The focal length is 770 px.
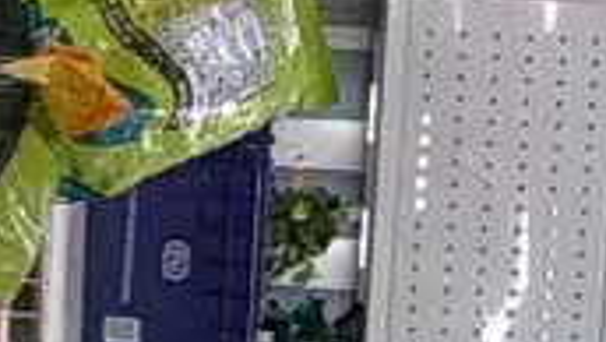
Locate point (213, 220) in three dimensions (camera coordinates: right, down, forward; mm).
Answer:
(-167, 87, 1431)

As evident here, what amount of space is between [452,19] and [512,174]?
0.125m

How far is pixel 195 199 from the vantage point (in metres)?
1.427

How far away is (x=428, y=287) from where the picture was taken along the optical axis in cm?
60.1

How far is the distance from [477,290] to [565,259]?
0.235 ft

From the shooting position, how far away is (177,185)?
56.14 inches

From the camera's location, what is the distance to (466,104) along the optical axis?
0.569 m

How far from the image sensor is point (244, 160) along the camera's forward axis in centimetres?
140.4

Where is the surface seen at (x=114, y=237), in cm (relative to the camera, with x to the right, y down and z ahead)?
(-35.6, 12.3, 145.8)

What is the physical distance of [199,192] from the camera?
56.07 inches

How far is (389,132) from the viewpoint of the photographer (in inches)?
22.49

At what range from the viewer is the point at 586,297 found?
2.008 ft

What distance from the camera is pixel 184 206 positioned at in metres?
1.432

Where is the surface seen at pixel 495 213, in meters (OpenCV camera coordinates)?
(0.144, 0.030, 0.588)
